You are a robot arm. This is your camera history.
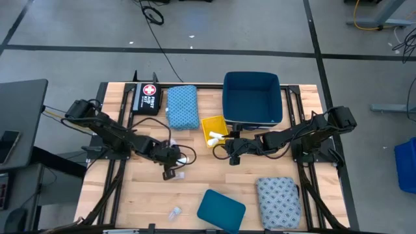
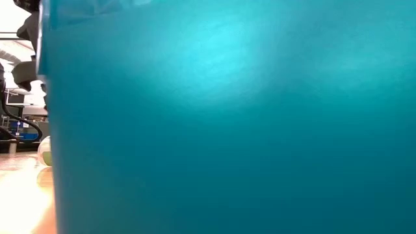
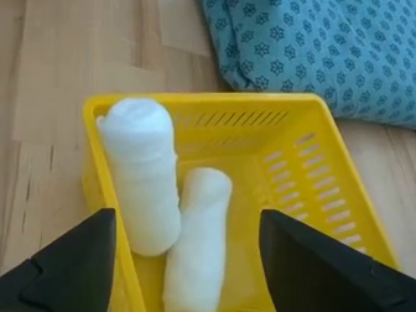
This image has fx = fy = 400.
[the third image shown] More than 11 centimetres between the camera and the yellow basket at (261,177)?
yes
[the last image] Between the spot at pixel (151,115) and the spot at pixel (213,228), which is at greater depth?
The spot at pixel (213,228) is deeper.
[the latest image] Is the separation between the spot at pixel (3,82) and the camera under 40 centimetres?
yes
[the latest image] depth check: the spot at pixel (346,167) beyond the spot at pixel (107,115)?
yes
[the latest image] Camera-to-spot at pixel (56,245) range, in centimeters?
Looks like 7.8 centimetres.
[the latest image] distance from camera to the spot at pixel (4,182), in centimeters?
It's 18.3 centimetres away.
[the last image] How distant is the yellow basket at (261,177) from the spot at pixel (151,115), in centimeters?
I get 12.4 centimetres.
